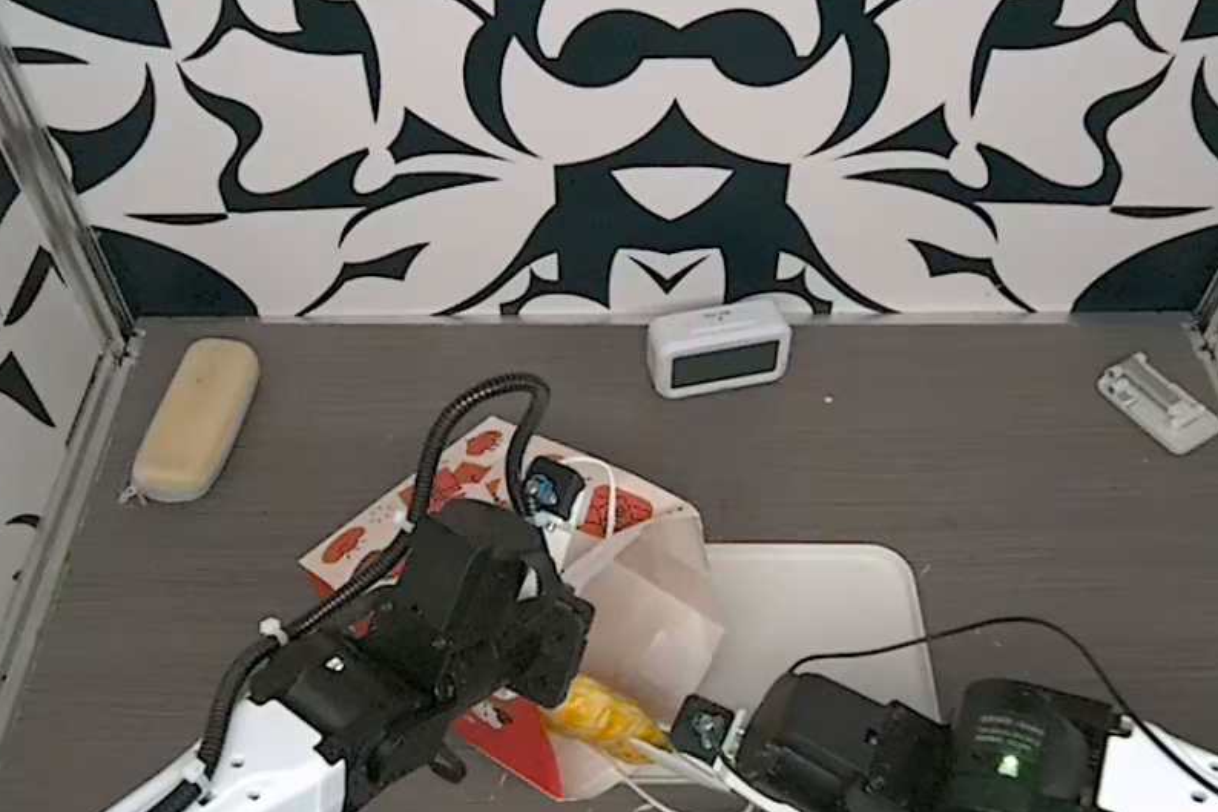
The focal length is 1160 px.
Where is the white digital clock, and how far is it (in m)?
(709, 350), 1.117 m
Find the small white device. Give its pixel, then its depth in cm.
(1143, 390), 116.2 cm
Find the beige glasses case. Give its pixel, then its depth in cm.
(190, 432), 110.3 cm
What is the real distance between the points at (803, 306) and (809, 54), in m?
0.305
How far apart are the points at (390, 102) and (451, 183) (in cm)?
9.7
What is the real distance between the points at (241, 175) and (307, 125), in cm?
9.4
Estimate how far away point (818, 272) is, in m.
1.241
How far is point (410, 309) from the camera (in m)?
1.261
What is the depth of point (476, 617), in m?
0.617
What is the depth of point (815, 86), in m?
1.068
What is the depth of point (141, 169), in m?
1.121
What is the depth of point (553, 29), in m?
1.026
